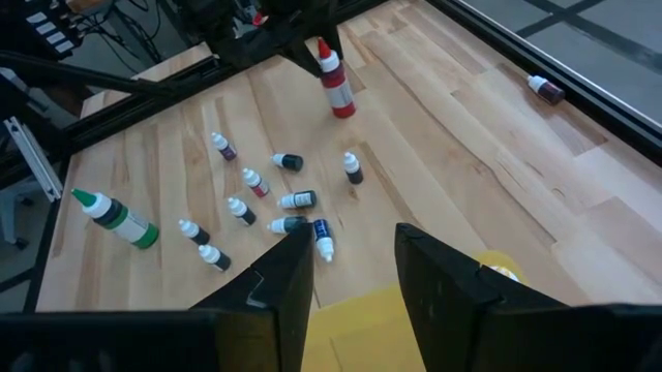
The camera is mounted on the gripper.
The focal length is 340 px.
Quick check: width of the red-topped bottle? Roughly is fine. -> 3 cm.
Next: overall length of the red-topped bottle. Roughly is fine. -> 11 cm.
